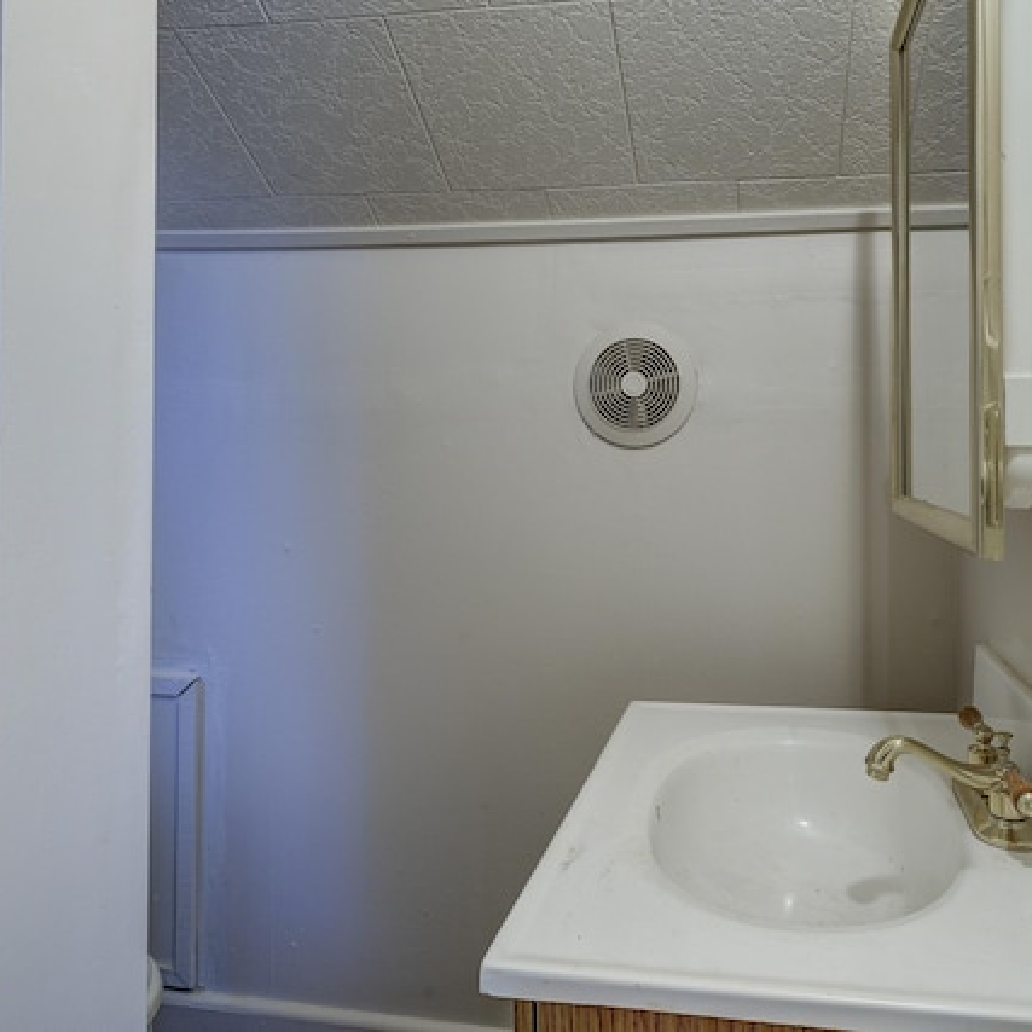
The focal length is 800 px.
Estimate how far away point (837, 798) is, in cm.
84.2
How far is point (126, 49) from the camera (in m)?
0.520
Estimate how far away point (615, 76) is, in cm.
97.0
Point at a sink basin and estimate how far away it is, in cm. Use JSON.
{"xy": [806, 832], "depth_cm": 82.4}
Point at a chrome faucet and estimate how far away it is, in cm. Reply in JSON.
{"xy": [977, 781], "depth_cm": 68.7}
